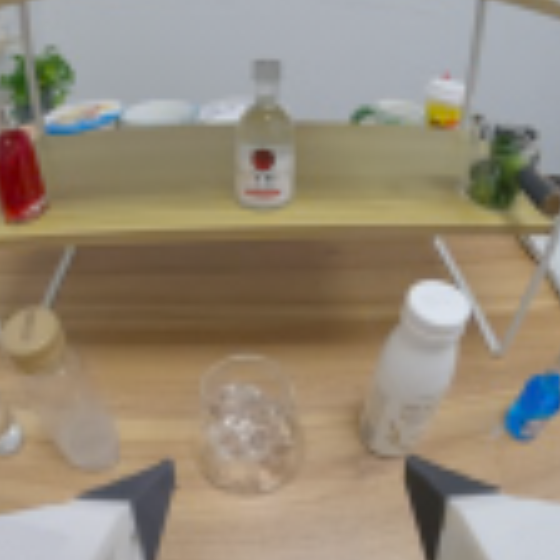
Pixel (x=372, y=257) or the white cap at (x=437, y=302): which one is nearer the camera? The white cap at (x=437, y=302)
Pixel (x=322, y=62) or the red-and-white label at (x=267, y=172): which one is nearer the camera? The red-and-white label at (x=267, y=172)
The tan cork-like lid at (x=32, y=337) or pixel (x=307, y=412): which one is nearer the camera? The tan cork-like lid at (x=32, y=337)
Pixel (x=352, y=247) or the wooden table at (x=297, y=557): which one is nearer the camera? The wooden table at (x=297, y=557)
Pixel (x=262, y=147) or pixel (x=442, y=62): which one is nearer the camera? Pixel (x=262, y=147)
Check whether the distance from the camera to pixel (x=462, y=117) exceeds 20 centimeters. Yes
